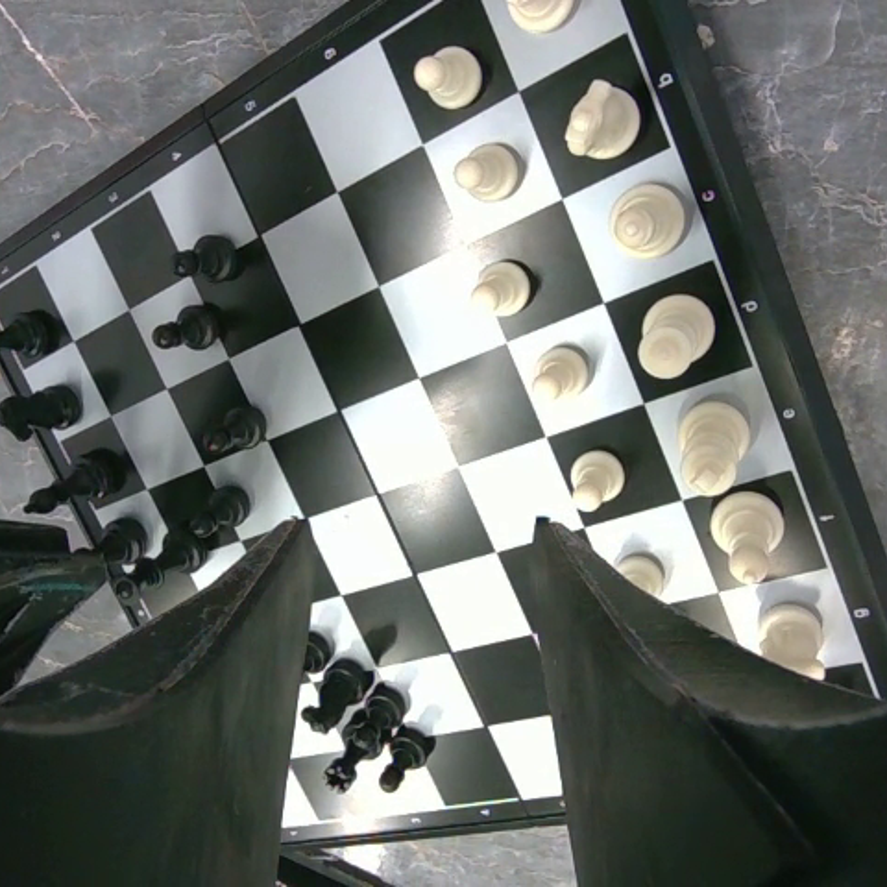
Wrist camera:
(1) To get the black pawn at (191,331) closer to the gripper, should someone slide it left or right in the camera image?
Solution: Right
(2) If the left and right halves of the photo were swapped, would the black pawn end up in the right half?
Solution: Yes
